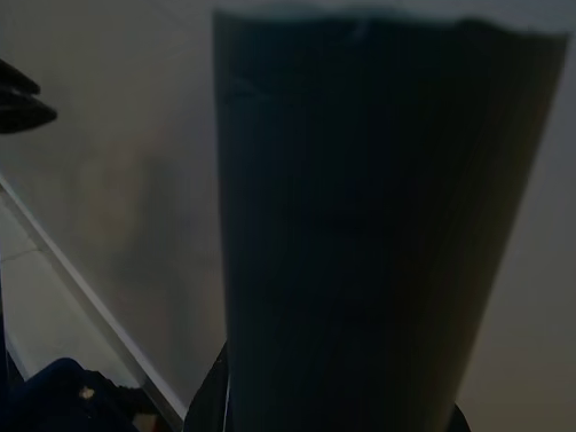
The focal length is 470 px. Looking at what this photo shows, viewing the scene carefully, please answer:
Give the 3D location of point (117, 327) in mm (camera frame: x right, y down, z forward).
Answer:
(-310, 202, 824)

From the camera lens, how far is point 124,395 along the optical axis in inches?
30.38

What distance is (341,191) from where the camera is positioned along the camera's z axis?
0.052 m

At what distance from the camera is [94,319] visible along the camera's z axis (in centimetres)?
89.6

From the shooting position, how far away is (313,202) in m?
0.052

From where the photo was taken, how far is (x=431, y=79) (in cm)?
3.9

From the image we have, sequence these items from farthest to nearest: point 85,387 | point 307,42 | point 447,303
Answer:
point 85,387
point 447,303
point 307,42

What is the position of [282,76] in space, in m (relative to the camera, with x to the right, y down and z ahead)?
(-0.001, -0.012, 0.040)

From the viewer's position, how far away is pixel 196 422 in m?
0.070

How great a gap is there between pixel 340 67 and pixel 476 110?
0.046ft

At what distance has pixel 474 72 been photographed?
0.040 meters

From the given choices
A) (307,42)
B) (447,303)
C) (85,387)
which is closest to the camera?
(307,42)

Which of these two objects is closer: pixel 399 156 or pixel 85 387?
pixel 399 156

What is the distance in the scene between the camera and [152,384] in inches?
30.92

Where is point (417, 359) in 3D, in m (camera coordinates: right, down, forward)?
(0.017, 0.019, 0.061)

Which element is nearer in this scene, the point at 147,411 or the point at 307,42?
the point at 307,42

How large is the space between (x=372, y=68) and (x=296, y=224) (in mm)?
21

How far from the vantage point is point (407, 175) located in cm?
5.1

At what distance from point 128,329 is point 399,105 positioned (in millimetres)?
828

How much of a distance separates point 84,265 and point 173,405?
31.8cm

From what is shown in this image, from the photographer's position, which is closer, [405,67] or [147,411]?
[405,67]
